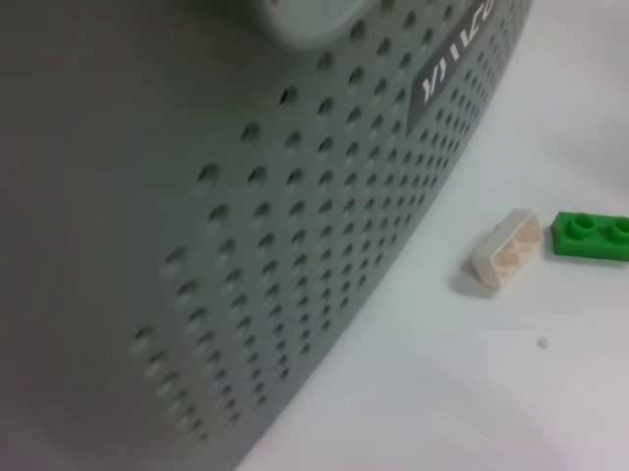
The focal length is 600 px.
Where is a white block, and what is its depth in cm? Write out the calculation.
Location: (506, 251)
Edge pixels: (477, 279), (538, 219)
Span in the image = √((538 − 477)² + (279 − 219)²) = 86 px
True span ≈ 3.5 cm
Depth = focal length × true span / span in the image = 600 × 3.5 / 86 = 24.4 cm
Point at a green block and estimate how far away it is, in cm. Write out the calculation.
Location: (589, 235)
Edge pixels: (586, 258), (591, 213)
Span in the image = √((591 − 586)² + (258 − 213)²) = 45 px
True span ≈ 1.8 cm
Depth = focal length × true span / span in the image = 600 × 1.8 / 45 = 24.0 cm
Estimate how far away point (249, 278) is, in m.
0.121
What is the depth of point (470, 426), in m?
0.209
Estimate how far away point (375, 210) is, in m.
0.169
